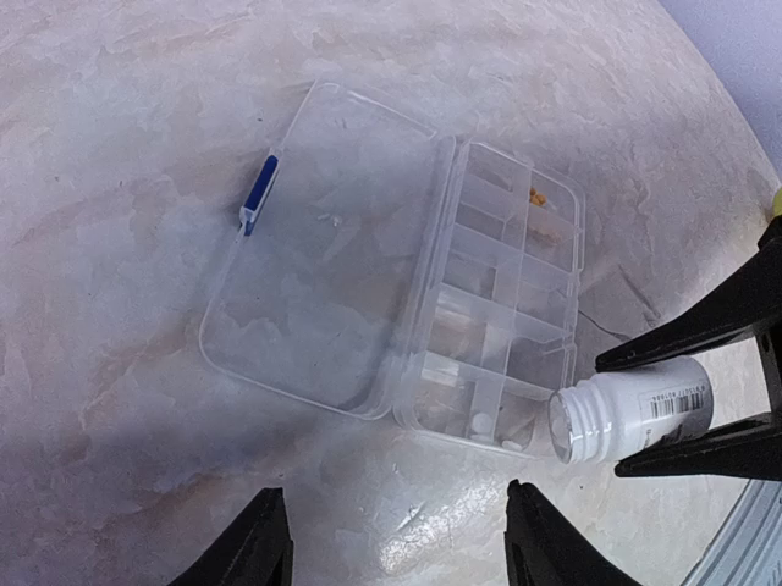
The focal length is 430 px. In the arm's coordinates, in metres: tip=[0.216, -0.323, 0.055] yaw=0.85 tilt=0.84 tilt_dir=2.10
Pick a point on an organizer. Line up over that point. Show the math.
Organizer: at (513, 263)
Where the gripper would land: (350, 485)
Gap right in the image ≈ 0.073 m
Gap up in the image ≈ 0.090 m
Image right, in the arm's axes = (cos(yaw), sin(yaw)) = (cos(0.85), sin(0.85)) = (0.660, 0.751)
Image up, in the arm's axes = (-sin(yaw), cos(yaw)) = (-0.751, 0.660)
Move = gap right * image right + gap up * image up = 0.073 * (0.660, 0.751) + 0.090 * (-0.751, 0.660) = (-0.019, 0.114) m
Goal = tip + move = (0.216, -0.323) + (-0.019, 0.114) = (0.197, -0.209) m
Distance to move = sqrt((-0.019)^2 + 0.114^2) = 0.116 m
Lined up before the move (within 0.02 m)? 0.116 >= 0.02, so no
